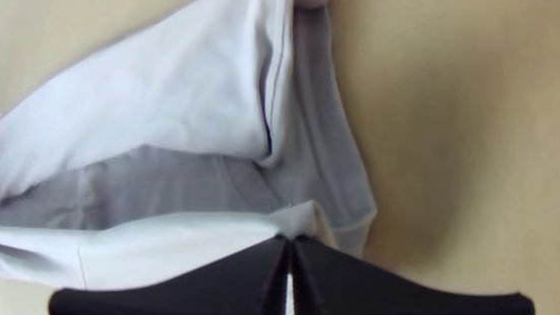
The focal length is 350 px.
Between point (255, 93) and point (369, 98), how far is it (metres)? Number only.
0.071
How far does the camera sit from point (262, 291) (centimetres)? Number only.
5.8
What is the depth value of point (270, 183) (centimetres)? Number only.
21.4
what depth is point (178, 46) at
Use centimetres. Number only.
21.9
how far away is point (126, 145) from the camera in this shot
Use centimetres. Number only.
24.6
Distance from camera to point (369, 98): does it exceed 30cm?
no
